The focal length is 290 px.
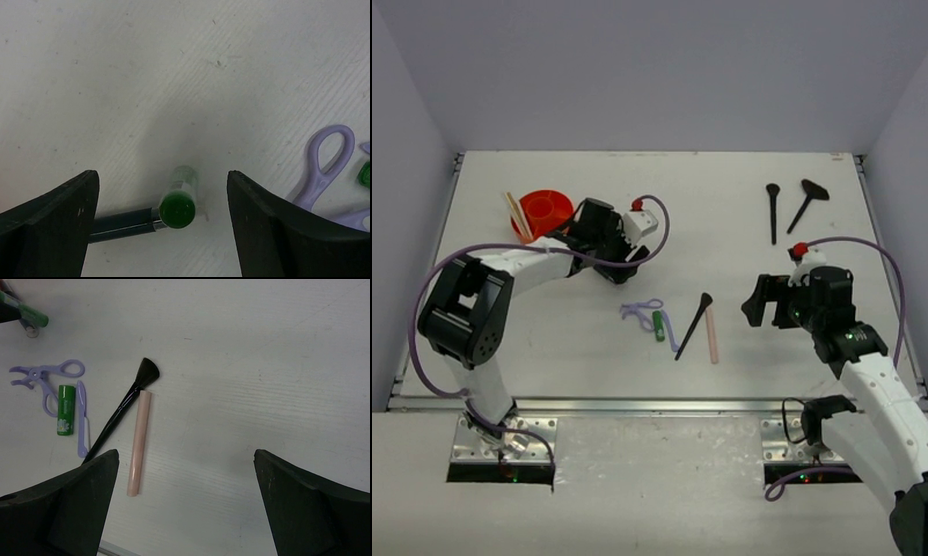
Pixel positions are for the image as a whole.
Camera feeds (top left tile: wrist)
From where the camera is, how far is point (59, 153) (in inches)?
8.19

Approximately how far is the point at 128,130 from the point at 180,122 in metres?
0.037

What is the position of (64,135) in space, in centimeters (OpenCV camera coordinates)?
(-8.7, -0.2, 20.7)

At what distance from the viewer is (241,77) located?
0.198m

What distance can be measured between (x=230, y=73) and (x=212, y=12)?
0.136 ft

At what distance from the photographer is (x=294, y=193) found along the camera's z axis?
0.202 meters

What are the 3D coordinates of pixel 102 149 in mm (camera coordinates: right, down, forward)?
(-59, 8, 206)

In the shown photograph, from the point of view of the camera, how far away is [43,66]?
203 millimetres

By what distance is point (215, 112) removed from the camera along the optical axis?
200 mm

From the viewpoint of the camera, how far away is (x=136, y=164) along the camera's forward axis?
206 millimetres

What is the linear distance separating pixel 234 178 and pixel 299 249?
0.068m

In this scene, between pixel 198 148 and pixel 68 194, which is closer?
pixel 68 194

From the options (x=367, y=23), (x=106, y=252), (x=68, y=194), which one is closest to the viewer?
(x=68, y=194)

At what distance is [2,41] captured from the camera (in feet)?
0.666

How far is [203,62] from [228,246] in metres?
0.130

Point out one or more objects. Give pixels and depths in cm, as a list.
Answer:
- green-capped dark pencil [177, 210]: 14.0 cm

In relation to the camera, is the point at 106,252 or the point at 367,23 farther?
the point at 106,252

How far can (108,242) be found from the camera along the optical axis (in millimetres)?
212
